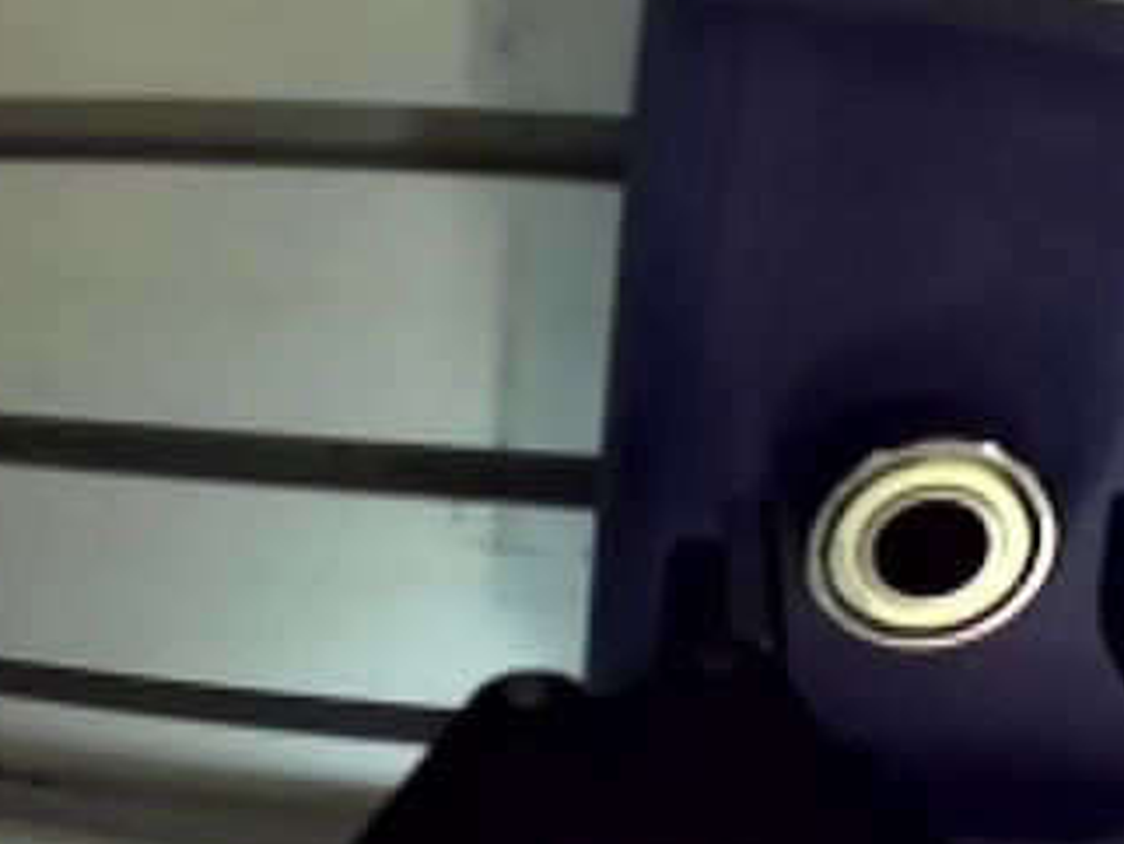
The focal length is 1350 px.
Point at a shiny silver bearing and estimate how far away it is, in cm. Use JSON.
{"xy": [936, 534], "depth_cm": 18.0}
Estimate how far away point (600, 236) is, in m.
0.174
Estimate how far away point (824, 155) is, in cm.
16.3
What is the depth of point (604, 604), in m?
0.176
